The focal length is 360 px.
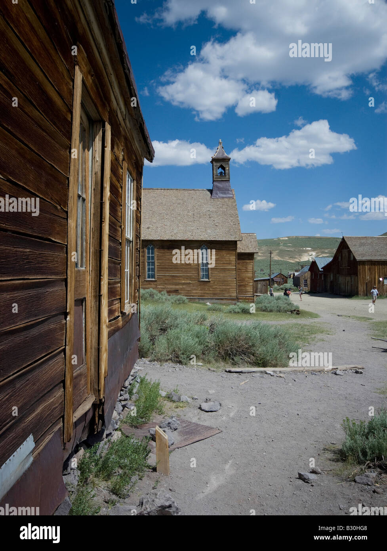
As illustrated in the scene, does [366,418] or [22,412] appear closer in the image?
[22,412]

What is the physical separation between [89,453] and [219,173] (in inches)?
994

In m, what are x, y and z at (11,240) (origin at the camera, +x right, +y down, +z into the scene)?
(-0.89, -0.17, 1.75)

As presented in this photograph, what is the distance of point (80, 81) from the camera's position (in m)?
2.78

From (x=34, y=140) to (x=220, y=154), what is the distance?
26841 millimetres

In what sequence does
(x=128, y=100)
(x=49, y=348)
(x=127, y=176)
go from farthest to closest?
(x=127, y=176) > (x=128, y=100) > (x=49, y=348)

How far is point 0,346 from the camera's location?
165 centimetres

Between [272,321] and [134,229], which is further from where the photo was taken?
[272,321]

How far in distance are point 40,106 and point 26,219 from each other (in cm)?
71

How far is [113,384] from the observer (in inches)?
172

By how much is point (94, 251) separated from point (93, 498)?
2.18m

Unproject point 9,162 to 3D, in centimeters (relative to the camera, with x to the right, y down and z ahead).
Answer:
(-88, -54, 171)

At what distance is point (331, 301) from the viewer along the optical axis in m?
29.7

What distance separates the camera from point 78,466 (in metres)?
3.18

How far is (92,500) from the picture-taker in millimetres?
2924

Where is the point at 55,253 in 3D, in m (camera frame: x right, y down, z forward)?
(-0.90, -0.14, 2.33)

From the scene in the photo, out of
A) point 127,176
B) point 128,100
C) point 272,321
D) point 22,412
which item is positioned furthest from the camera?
point 272,321

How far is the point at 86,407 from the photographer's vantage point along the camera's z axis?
3170 mm

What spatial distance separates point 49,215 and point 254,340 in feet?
23.8

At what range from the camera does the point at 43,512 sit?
86.0 inches

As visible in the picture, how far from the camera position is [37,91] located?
6.69ft

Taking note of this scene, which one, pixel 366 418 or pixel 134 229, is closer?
pixel 366 418

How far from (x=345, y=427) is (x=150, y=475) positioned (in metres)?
2.34
